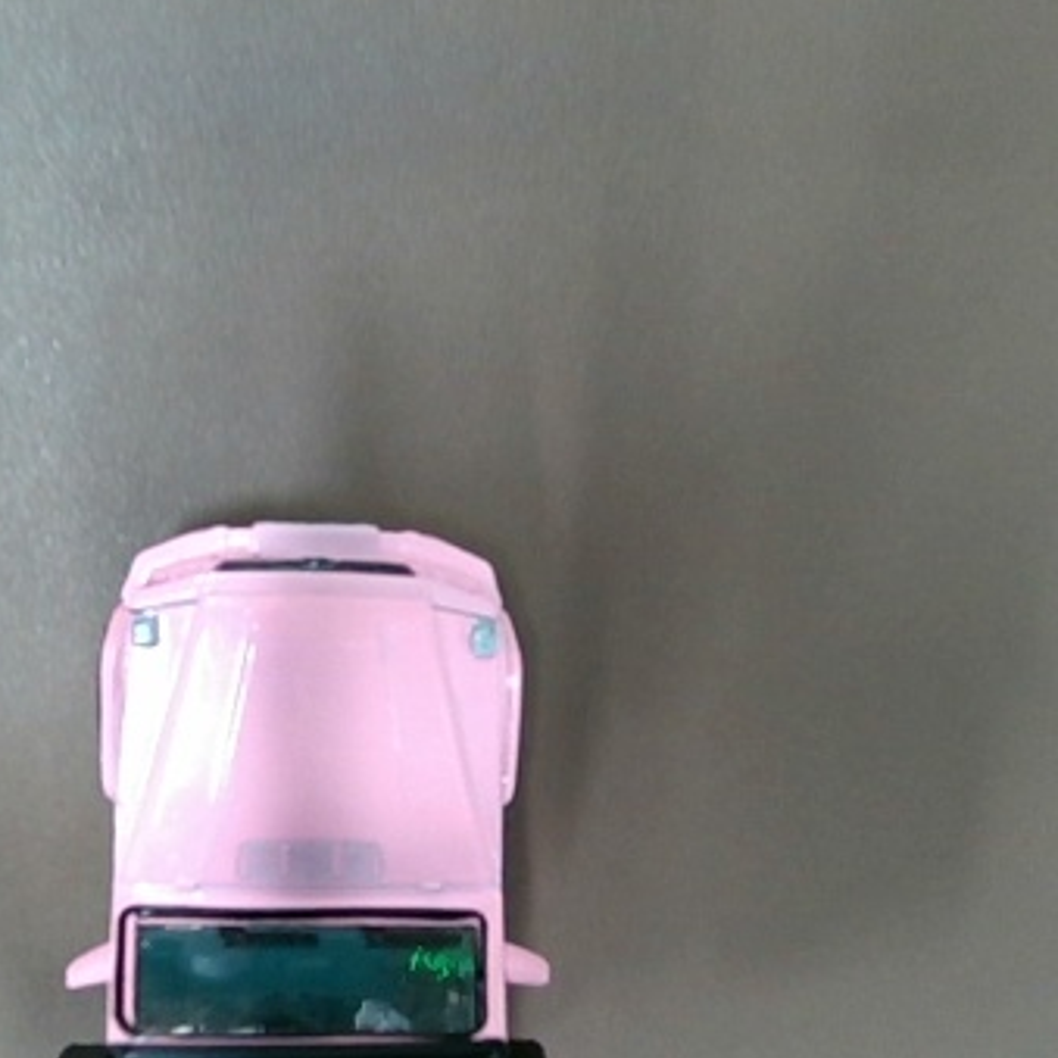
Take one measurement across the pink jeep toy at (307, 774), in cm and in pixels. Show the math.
Real size ≈ 6.0 cm
Edge pixels: (307, 525), (307, 1037)
Size in pixels = 1037 - 525 = 512 px
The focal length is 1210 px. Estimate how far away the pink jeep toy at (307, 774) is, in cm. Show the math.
Distance from the camera = focal length · real size / size in pixels = 1210 · 6.0 / 512 = 14.2 cm
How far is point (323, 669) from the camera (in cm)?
13.7
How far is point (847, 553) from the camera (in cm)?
16.6
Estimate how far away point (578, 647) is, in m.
0.168
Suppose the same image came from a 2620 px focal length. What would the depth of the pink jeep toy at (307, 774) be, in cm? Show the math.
Distance from the camera = focal length · real size / size in pixels = 2620 · 6.0 / 512 = 30.7 cm
